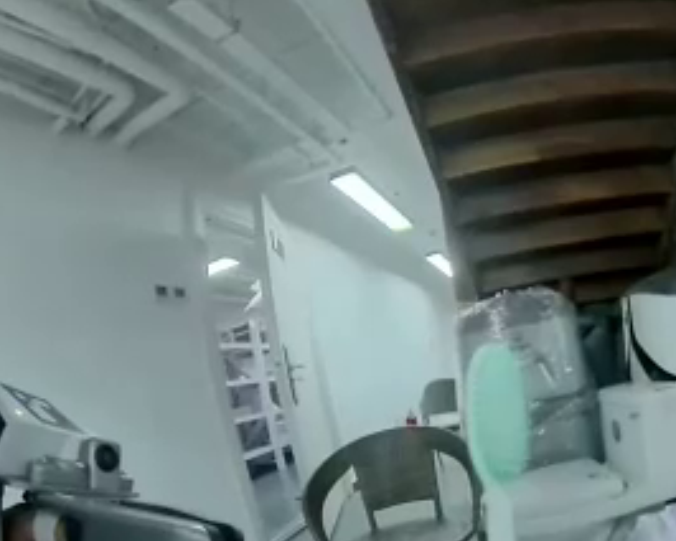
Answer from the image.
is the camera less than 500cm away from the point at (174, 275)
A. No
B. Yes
B
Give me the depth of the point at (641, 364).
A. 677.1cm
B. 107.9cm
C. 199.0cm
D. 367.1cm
B
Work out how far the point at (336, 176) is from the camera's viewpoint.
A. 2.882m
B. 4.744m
A
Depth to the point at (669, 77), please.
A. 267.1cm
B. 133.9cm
B
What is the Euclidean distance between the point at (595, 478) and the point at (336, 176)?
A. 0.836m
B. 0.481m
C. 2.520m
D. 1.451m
C
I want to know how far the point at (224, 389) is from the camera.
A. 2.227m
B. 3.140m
A
